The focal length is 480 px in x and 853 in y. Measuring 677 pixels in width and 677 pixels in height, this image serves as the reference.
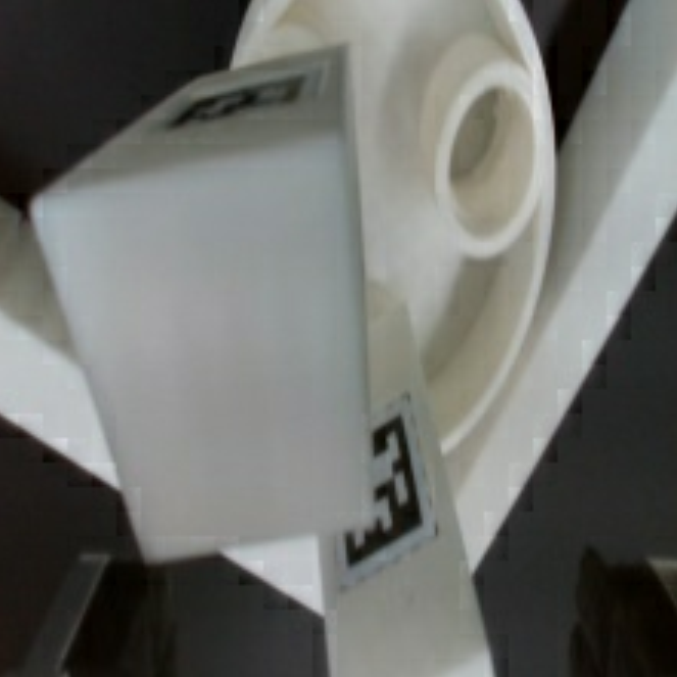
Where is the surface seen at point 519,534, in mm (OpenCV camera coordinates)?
(85, 52, 227)

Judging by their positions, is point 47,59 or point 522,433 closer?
point 47,59

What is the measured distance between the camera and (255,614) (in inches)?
8.77

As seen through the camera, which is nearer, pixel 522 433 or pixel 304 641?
pixel 522 433

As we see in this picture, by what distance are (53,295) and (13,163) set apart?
26 mm

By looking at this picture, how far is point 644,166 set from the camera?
0.466 feet

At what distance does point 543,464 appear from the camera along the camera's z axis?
0.706ft

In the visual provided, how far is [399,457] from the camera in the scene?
0.12 metres

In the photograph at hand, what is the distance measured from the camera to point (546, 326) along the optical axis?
0.514ft

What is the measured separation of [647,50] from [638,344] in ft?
0.27

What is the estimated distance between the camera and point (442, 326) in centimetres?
17.6

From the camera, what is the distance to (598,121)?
0.16m

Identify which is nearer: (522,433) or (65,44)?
(65,44)

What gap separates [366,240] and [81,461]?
3.88 inches

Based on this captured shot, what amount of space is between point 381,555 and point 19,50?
132 mm

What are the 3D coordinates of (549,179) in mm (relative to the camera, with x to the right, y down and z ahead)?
(61, -26, 140)

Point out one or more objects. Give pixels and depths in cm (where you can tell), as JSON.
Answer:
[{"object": "leg block", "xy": [225, 304]}, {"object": "seat", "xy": [562, 335], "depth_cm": 15.8}, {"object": "round socket", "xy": [485, 136], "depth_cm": 15.7}]

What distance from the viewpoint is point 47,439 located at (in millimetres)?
148
